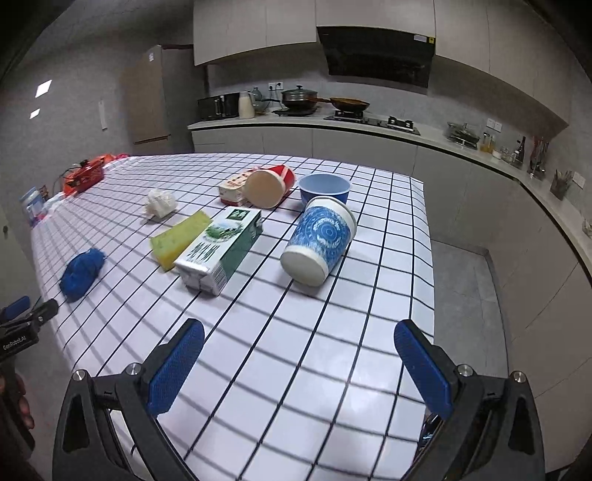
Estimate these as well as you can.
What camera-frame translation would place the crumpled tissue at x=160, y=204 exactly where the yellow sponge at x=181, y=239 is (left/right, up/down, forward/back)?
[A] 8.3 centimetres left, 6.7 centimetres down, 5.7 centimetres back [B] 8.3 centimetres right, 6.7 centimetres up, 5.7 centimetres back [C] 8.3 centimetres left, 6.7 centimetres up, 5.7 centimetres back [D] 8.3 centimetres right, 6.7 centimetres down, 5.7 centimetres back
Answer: [D]
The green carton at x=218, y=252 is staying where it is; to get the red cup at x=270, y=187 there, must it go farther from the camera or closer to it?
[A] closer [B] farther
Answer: [A]
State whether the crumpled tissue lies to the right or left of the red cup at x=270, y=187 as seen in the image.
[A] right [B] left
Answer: [B]
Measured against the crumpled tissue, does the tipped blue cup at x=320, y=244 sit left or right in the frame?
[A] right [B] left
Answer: [A]
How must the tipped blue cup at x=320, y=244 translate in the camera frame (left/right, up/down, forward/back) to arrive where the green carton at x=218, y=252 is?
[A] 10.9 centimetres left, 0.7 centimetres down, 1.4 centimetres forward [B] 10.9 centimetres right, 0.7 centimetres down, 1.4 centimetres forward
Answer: [A]
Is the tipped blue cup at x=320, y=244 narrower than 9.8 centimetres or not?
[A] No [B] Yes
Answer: [B]
